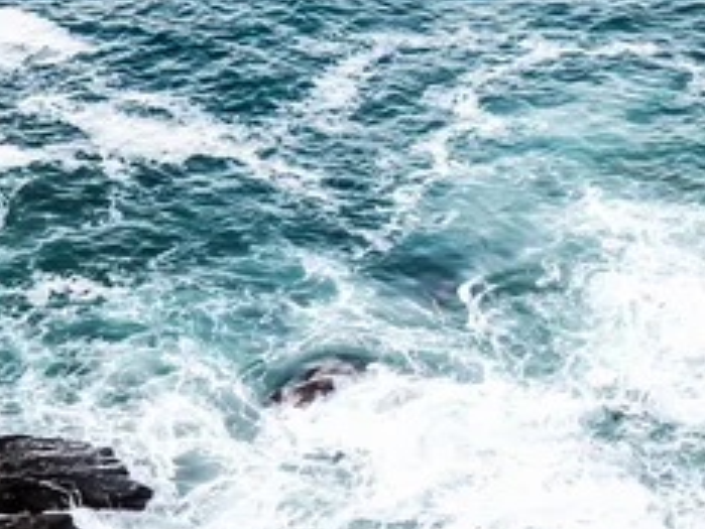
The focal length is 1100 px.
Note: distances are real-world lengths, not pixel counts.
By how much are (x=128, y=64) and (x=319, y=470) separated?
19.6m

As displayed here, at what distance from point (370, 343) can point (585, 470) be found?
6.49m

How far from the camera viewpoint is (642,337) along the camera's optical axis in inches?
1013

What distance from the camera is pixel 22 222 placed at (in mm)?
31051

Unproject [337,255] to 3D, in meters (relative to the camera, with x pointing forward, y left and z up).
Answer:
(29.57, 0.36, 0.19)

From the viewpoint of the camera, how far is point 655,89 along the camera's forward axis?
117ft

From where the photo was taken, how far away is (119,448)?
2390cm

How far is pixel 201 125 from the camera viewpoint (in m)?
35.1

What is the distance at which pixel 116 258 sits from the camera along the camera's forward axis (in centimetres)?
2978

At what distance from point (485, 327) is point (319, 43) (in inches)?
622

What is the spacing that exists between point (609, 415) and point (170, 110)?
18.5 meters

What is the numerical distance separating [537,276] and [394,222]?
4.65 meters

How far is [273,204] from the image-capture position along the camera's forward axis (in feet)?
104

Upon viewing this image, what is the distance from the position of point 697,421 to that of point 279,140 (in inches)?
642

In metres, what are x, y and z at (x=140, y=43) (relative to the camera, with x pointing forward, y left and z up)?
(39.40, 7.07, 7.36)

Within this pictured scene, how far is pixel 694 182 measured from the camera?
31.0 m

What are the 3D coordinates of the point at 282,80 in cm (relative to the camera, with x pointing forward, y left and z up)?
(3716, 217, 591)

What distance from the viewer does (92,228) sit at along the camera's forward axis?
30948 mm
